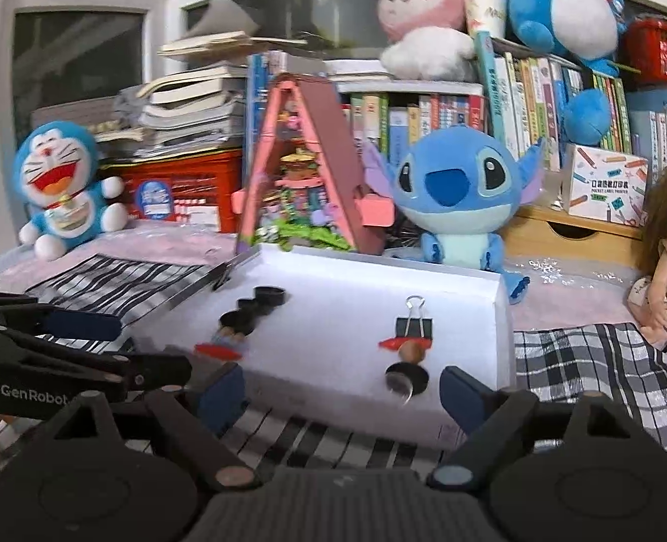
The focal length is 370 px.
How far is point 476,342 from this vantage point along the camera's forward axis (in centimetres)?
31.9

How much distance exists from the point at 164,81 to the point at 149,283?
1.118 ft

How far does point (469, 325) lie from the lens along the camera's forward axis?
1.128ft

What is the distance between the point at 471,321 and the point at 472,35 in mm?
432

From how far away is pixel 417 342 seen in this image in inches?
11.84

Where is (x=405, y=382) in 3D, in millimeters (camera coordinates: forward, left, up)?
(270, -54, -84)

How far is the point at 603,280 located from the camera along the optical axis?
40.3 cm

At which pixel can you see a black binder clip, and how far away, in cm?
(415, 328), 32.9 cm

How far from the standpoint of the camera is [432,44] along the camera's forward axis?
47.4 cm

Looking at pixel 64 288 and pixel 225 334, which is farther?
pixel 64 288

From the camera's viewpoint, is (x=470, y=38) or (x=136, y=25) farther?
(x=136, y=25)

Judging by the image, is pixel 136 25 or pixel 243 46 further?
pixel 136 25

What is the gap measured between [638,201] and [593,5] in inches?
11.91

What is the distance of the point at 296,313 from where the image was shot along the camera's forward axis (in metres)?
0.371

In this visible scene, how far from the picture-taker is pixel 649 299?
0.315 meters

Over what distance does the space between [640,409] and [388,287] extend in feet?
0.954

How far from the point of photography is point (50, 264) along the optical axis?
20.04 inches

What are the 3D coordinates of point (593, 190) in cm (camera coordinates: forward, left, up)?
(40.6, -34.7, 11.0)
